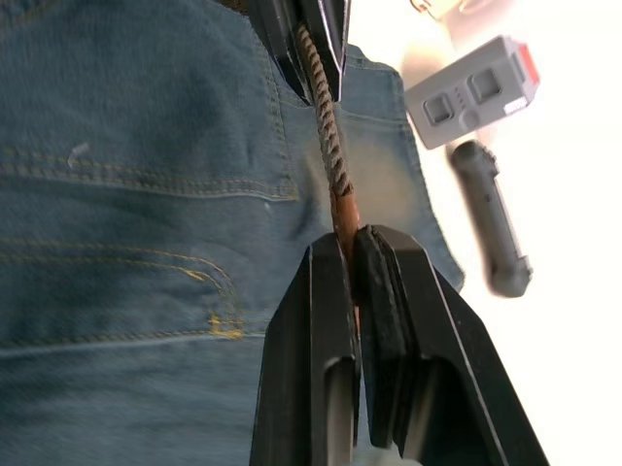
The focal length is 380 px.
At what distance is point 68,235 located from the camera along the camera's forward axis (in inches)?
5.63

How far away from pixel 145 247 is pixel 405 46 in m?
0.421

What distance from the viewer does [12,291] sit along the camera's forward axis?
0.127 m

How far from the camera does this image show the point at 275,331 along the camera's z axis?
0.065 m

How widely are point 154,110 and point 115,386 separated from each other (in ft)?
0.404

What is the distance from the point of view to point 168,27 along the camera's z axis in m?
0.193

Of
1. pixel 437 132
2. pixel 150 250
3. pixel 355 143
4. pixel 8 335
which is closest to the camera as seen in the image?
pixel 8 335

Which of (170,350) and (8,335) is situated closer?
(8,335)

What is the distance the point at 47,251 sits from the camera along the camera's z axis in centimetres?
13.7

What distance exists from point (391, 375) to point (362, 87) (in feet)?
1.017

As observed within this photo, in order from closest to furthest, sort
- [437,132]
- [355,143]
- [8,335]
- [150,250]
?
[8,335] < [150,250] < [355,143] < [437,132]

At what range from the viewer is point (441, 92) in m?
0.375

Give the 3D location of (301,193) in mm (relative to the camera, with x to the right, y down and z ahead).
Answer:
(-7, -23, 244)

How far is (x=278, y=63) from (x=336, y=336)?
0.291ft

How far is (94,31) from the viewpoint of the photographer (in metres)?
0.167

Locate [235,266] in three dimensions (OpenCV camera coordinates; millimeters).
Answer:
(-40, 19, 197)

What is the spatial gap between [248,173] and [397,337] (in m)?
0.169

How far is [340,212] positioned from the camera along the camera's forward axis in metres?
0.093

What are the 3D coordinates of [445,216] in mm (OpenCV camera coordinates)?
(142, -16, 411)

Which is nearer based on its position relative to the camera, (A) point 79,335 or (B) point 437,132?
(A) point 79,335

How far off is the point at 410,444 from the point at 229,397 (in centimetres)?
13.8

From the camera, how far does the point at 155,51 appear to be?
18.6 centimetres

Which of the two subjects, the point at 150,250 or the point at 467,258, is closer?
the point at 150,250
